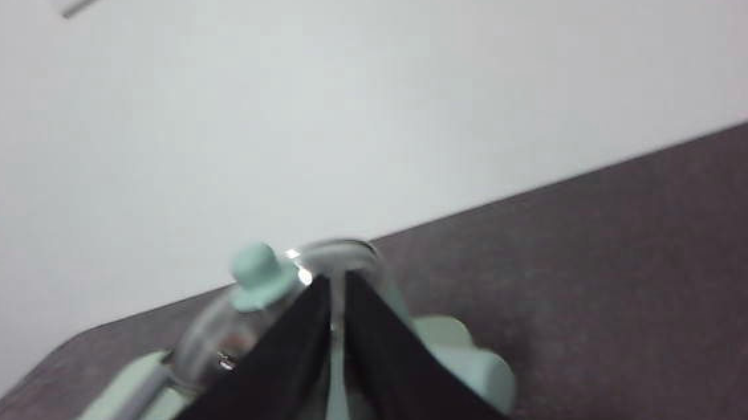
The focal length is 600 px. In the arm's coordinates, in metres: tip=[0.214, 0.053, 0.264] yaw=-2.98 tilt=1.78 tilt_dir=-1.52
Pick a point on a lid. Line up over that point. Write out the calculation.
Lid: at (255, 301)
Where the gripper would land: below the picture
Gap right in the picture ~ -0.089 m
Gap up in the picture ~ 0.250 m
Picture right, in the arm's axes = (cos(yaw), sin(yaw)) = (cos(-2.98), sin(-2.98)) = (-0.987, -0.161)
Picture up, in the arm's axes = (-sin(yaw), cos(yaw)) = (0.161, -0.987)
Move = gap right * picture right + gap up * picture up = -0.089 * (-0.987, -0.161) + 0.250 * (0.161, -0.987) = (0.128, -0.232) m
Target = tip + move = (0.214, 0.053) + (0.128, -0.232) = (0.342, -0.179) m
Length of the move = sqrt(0.128**2 + (-0.232)**2) = 0.265 m
Lined up before moving (within 0.02 m)? 0.265 >= 0.02, so no
